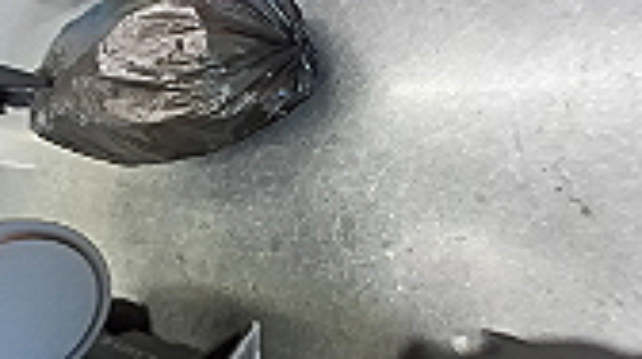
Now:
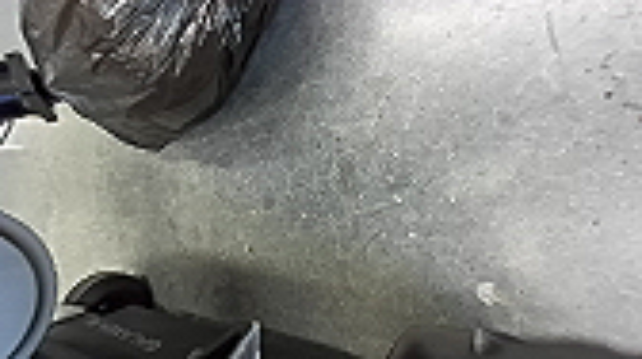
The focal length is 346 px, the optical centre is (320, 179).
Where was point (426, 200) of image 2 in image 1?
[413, 258]
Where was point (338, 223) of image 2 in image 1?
[336, 271]
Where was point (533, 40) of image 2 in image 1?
[503, 140]
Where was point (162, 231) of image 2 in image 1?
[169, 261]
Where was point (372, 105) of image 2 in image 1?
[374, 173]
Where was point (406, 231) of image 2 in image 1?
[395, 283]
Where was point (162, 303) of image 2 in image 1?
[159, 332]
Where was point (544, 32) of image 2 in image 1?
[511, 135]
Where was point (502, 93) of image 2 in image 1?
[479, 177]
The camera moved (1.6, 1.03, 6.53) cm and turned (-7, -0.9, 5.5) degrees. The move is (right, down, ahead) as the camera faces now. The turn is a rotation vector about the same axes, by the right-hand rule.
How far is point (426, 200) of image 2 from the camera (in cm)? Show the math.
Same point in image 1: (413, 258)
Lens distortion: small
With the camera's turn undone = (413, 258) rotated by (7, 0.9, -5.5) degrees = (422, 206)
Disparity in y = 206 - 200 = 6 px, too small to triangulate
Estimated depth ~ 32.8 cm
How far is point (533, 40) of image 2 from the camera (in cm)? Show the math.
Same point in image 1: (503, 140)
Lens distortion: small
With the camera's turn undone = (503, 140) rotated by (7, 0.9, -5.5) degrees = (508, 77)
Disparity in y = 77 - 40 = 37 px
Pixels from centre = 77 - 179 = -102 px
Depth = (focal length * move down - pixels from centre * move ahead) / disparity = (346 * 1.03 - (-102) * 6.53) / 37 = (356.38 - (-666.06)) / 37 = 1022.44 / 37 = 27.6 cm
